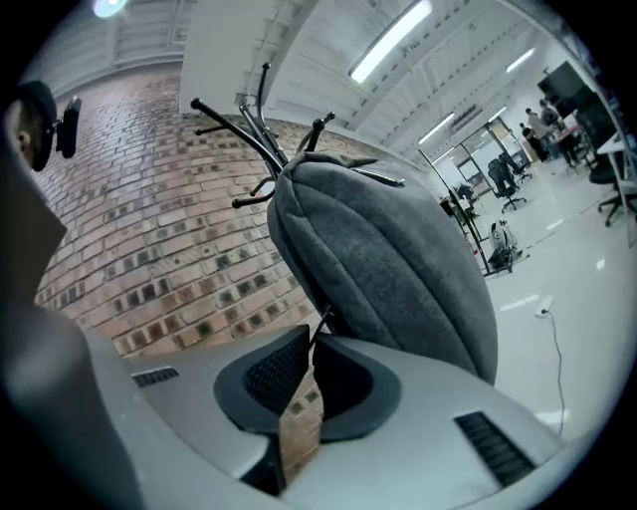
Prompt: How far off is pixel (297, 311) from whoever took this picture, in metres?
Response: 0.549 m

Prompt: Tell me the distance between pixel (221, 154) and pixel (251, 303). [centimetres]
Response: 76.0 cm

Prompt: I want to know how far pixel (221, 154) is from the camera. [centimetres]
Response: 63.2 cm

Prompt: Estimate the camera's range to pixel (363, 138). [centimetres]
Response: 196.9 cm

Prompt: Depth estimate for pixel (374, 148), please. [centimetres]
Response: 202.3 cm

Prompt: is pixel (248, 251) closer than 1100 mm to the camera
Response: Yes

